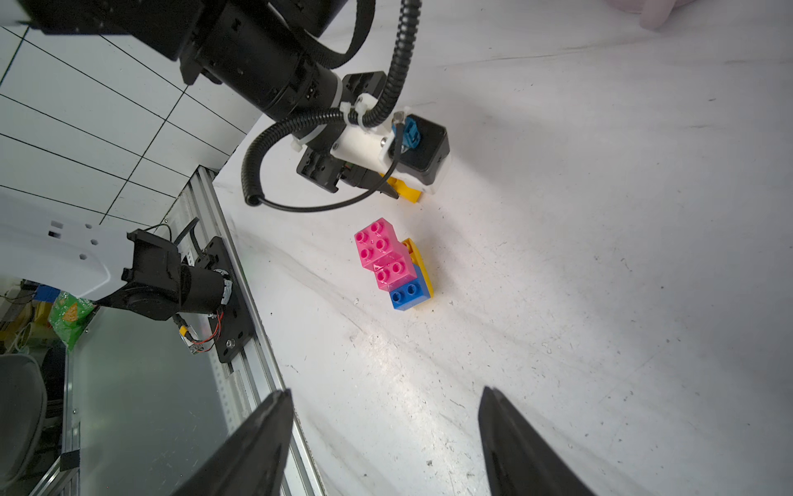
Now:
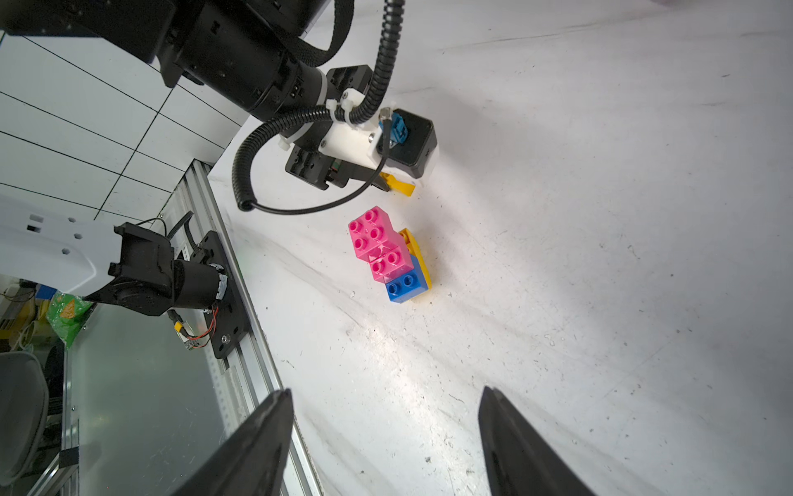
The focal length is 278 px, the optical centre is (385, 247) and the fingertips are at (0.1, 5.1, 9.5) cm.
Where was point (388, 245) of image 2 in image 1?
[393, 255]
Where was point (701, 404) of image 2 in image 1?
[691, 410]
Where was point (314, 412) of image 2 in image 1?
[318, 416]
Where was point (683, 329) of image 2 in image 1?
[672, 339]
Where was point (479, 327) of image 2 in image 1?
[479, 335]
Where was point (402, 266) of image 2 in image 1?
[406, 275]
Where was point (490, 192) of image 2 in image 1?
[490, 205]
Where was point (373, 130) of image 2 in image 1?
[386, 135]
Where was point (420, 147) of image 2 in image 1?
[432, 153]
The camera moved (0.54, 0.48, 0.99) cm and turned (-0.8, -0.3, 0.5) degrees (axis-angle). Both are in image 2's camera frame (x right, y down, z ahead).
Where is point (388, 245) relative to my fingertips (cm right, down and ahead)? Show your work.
In image 1: (393, 255)
Lens distortion: small
Corrected for the turn = (393, 255) rotated by (0.8, 0.3, -0.5) degrees = (395, 251)
Disparity in x = 395 - 388 = 7 px, too small to triangulate
Estimated depth ≈ 23.1 cm
Right of the camera = (x - centre x) × depth / focal length = (388 - 385) × 23.1 / 278 = 0.2 cm
Down from the camera = (y - centre y) × depth / focal length = (245 - 247) × 23.1 / 278 = -0.2 cm
From the fingertips = (right, down, depth) - fingertips = (0.2, -0.2, 23.1) - (0.1, 5.1, 9.5) = (0.1, -5.3, 13.6) cm
Between the fingers? no
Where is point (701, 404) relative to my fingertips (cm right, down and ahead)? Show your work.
In image 1: (691, 410)
Lens distortion: small
Corrected for the turn = (691, 410) rotated by (0.8, 0.3, -0.5) degrees = (693, 403)
Disparity in x = 693 - 701 = -8 px, too small to triangulate
Estimated depth ≈ 16.9 cm
Right of the camera ≈ 19.3 cm
Down from the camera ≈ 8.9 cm
From the fingertips = (right, down, depth) - fingertips = (19.3, 8.9, 16.9) - (0.1, 5.1, 9.5) = (19.2, 3.8, 7.4) cm
Between the fingers? no
